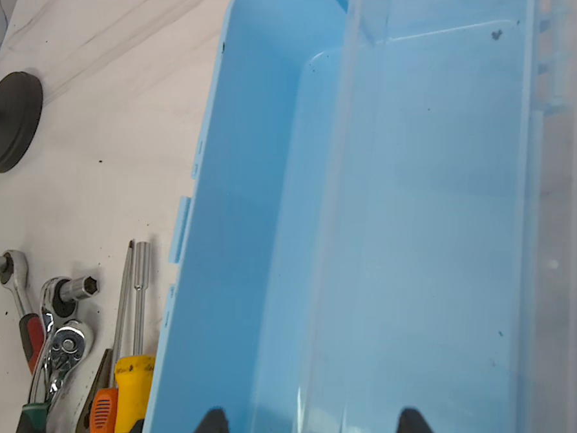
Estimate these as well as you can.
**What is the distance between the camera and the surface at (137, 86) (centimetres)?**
Approx. 39.3 cm

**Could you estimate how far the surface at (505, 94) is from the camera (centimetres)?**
Approx. 20.8 cm

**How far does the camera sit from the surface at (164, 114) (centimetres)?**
Approx. 36.4 cm

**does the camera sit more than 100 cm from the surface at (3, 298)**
No

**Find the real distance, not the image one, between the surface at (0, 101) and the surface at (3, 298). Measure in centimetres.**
Approx. 21.5 cm

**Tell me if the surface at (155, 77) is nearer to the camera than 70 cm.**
Yes

